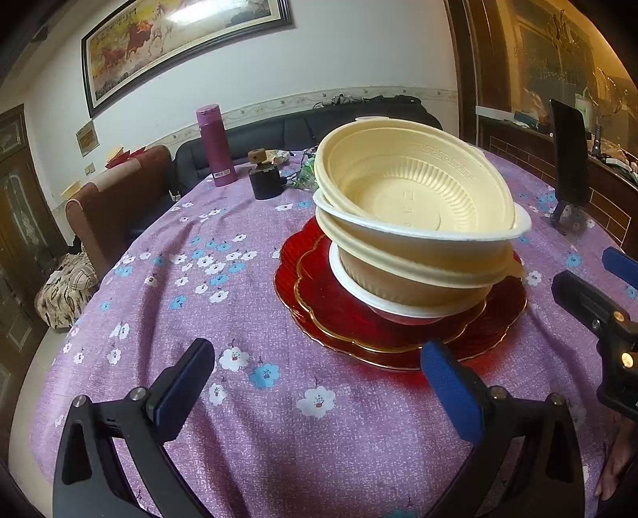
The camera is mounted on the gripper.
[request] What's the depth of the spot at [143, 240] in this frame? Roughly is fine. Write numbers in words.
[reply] Thirty-seven centimetres.
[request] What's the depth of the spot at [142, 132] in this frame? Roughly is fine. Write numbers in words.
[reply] One hundred thirty-nine centimetres.
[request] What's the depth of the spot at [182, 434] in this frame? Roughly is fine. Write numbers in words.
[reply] Twelve centimetres.
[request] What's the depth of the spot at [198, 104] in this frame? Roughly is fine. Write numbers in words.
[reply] One hundred thirty-five centimetres.
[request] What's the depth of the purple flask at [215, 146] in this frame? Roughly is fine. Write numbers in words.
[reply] Fifty-two centimetres.
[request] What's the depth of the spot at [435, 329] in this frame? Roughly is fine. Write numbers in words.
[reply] Fourteen centimetres.
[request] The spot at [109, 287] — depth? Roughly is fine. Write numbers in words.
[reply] Twenty-seven centimetres.
